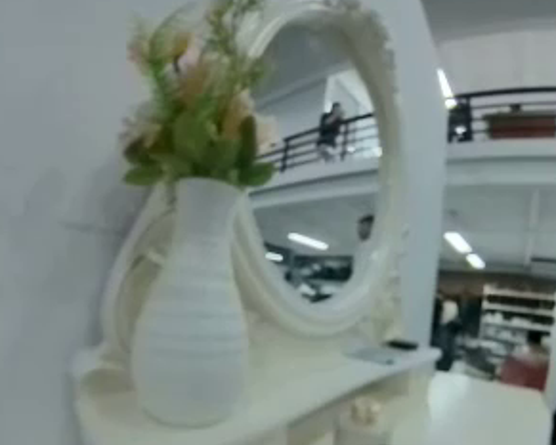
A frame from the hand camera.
(1) Camera distance of the bottle seen at (363, 413) (cm)? Round it. Digits only.
Solution: 25
(2) Quick check: how far is the surface at (232, 329) from the bottle seen at (363, 413) (cm)? Round it. Digits only.
Solution: 16
(3) Distance of the surface at (321, 184) from the lens (cm)? Round it. Digits only.
Solution: 413
(4) Camera-to-surface at (260, 73) range (cm)? Round it. Digits only.
Solution: 23
(5) Say the depth of the surface at (161, 434). (Unit: cm) Round it. Digits only.
Solution: 19
(6) Find the depth of the surface at (109, 214). (Unit: cm) Round it. Digits only.
Solution: 32
